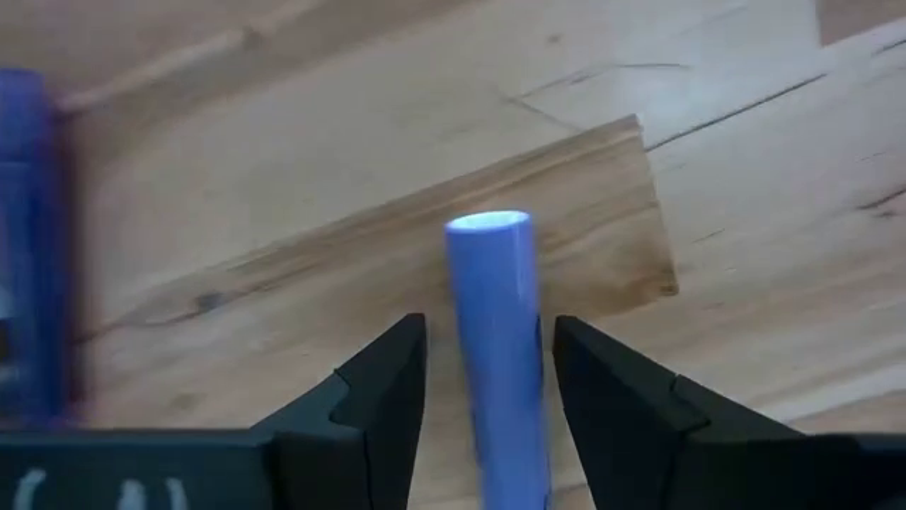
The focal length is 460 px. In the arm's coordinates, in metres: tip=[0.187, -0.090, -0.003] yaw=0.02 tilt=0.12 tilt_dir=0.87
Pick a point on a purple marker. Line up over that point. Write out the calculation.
Purple marker: at (494, 326)
Spot straight below the gripper: (498, 340)
Error right in the image ~ -0.003 m
Error up in the image ~ 0.010 m
Image right, in the arm's axes = (cos(yaw), sin(yaw)) = (cos(0.02), sin(0.02)) = (1.000, 0.020)
Image up, in the arm's axes = (-sin(yaw), cos(yaw)) = (-0.020, 1.000)
Move = error right * image right + error up * image up = -0.003 * (1.000, 0.020) + 0.010 * (-0.020, 1.000) = (-0.003, 0.010) m
New position = tip + move = (0.187, -0.090) + (-0.003, 0.010) = (0.184, -0.080) m
Length of the move = sqrt((-0.003)**2 + 0.010**2) = 0.010 m
Lined up before the move (within 0.02 m)? 0.010 < 0.02, so yes
